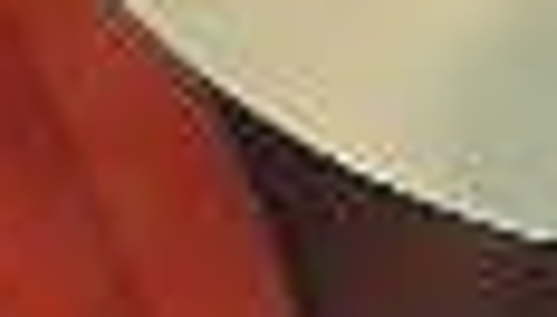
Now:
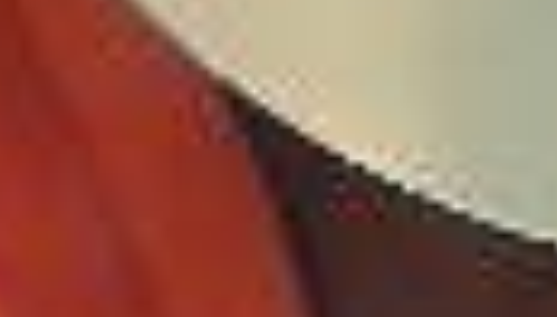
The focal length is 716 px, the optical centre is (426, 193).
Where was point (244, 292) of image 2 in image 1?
[241, 314]
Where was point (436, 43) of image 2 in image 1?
[418, 44]
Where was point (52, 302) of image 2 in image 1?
out of view
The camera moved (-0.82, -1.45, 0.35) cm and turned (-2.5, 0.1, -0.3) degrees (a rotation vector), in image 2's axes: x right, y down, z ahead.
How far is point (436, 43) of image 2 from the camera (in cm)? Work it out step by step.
Match in image 1: (418, 44)
Lens distortion: small
Corrected for the turn = (418, 44) rotated by (2.5, -0.1, 0.3) degrees = (418, 11)
Parallax in y = 11 - 43 = -32 px
Pixels from centre = 11 - 193 = -182 px
Depth = (focal length * move down - pixels from centre * move ahead) / parallax = (716 * (-1.45) - (-182) * 0.35) / (-32) = (-1038.2 - (-63.7)) / (-32) = -974.5 / (-32) = 30.5 cm
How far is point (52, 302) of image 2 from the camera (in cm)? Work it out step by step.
Match in image 1: out of view, so can't triangulate
Depth: about 70.0 cm
